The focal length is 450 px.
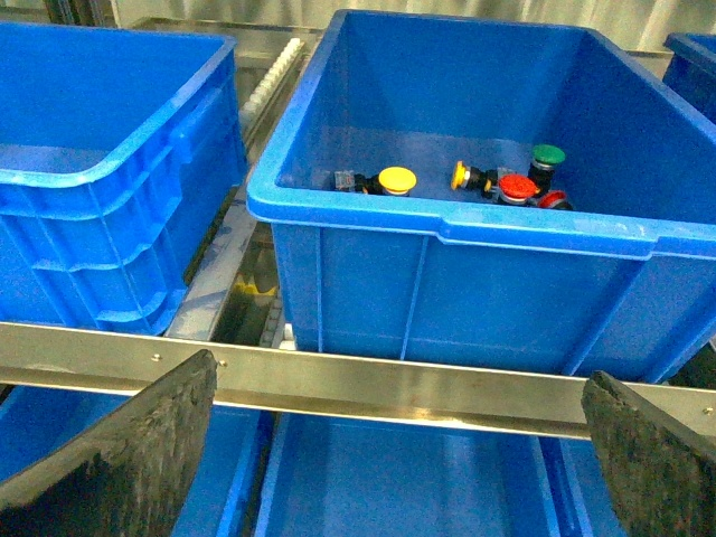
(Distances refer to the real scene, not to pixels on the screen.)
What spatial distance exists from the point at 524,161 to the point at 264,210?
499 mm

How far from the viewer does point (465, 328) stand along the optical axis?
327 millimetres

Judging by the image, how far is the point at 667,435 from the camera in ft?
0.260

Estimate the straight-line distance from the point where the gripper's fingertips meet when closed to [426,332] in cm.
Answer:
23.9

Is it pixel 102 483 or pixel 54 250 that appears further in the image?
pixel 54 250

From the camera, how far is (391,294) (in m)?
0.311

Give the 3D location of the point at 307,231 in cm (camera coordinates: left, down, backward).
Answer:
(3.2, -2.6, -27.5)

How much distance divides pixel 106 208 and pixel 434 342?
0.823ft

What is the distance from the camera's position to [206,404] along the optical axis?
0.267 feet

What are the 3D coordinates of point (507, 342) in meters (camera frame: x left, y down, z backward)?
(-0.111, 0.052, -0.333)

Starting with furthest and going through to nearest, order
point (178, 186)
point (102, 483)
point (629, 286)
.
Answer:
point (178, 186) → point (629, 286) → point (102, 483)

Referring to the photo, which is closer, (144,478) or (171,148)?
(144,478)

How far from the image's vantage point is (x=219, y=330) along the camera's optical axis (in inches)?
15.10

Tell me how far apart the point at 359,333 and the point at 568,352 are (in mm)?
157

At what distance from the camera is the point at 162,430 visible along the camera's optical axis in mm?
76

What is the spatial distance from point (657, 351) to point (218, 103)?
17.66 inches

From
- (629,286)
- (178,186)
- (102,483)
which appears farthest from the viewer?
(178,186)

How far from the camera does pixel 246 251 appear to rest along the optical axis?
446 millimetres

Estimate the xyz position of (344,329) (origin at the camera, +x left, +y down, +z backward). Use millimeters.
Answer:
(11, 43, -342)

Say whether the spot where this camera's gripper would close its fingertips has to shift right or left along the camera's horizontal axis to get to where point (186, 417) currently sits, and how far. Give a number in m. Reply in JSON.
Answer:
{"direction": "left", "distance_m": 0.039}

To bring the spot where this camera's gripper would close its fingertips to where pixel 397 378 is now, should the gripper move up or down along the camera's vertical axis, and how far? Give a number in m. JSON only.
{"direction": "down", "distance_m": 0.056}

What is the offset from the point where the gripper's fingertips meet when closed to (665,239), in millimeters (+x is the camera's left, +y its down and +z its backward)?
(-161, -40, -144)

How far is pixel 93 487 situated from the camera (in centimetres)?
6.4

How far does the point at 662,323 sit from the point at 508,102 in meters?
0.450

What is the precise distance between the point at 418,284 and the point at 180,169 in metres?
0.230

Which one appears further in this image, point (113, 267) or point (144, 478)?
point (113, 267)

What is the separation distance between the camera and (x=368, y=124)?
2.332ft
